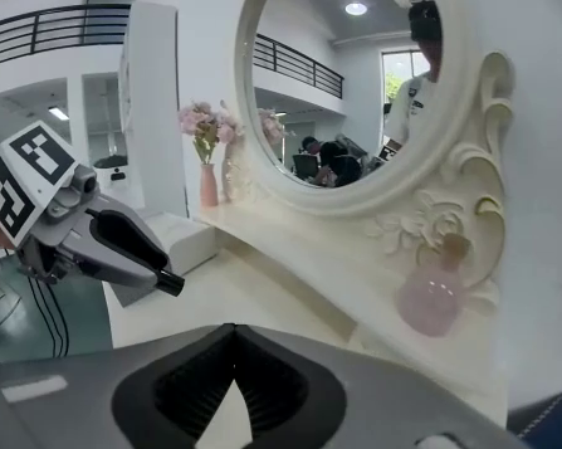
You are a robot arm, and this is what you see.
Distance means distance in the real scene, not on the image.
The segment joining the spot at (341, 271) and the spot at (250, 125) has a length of 41.4 centimetres.
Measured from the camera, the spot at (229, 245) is 51.3 centimetres away.
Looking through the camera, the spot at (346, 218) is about 33.9 centimetres away.
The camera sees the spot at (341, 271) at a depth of 29.9 centimetres.
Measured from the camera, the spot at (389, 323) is 20.3 centimetres away.
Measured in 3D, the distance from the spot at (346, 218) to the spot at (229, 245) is 31.9 centimetres.
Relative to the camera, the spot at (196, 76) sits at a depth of 61.9 centimetres.
